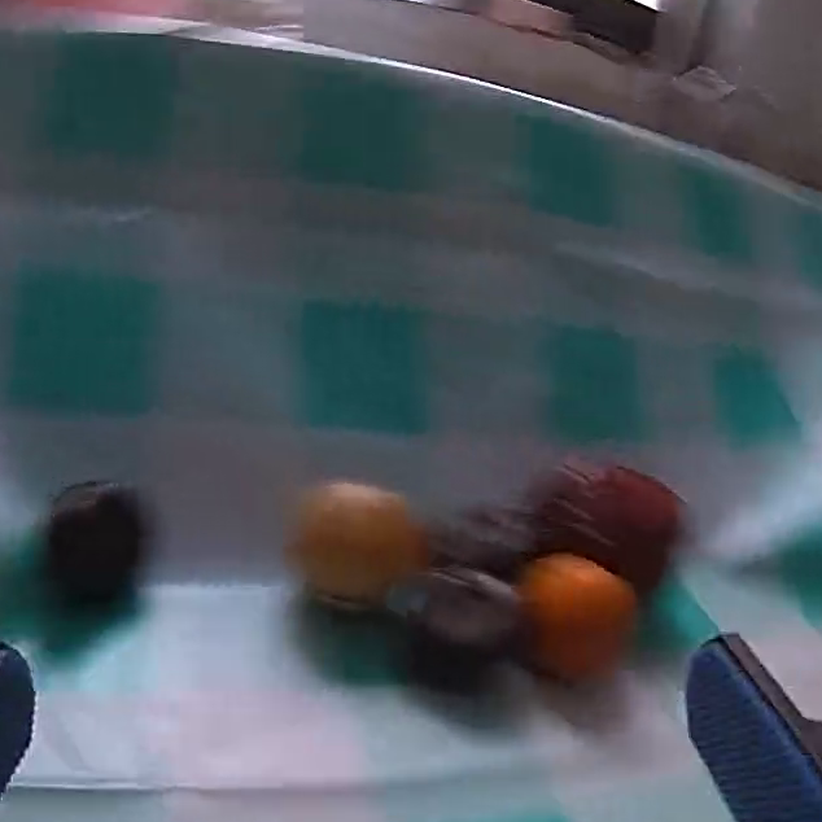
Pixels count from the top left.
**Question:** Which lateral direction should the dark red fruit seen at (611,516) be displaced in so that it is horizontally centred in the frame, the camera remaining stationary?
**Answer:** Left

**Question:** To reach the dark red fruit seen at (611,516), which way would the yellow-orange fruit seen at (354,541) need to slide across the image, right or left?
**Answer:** Right

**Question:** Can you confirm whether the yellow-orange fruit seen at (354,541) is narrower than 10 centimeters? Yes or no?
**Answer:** Yes

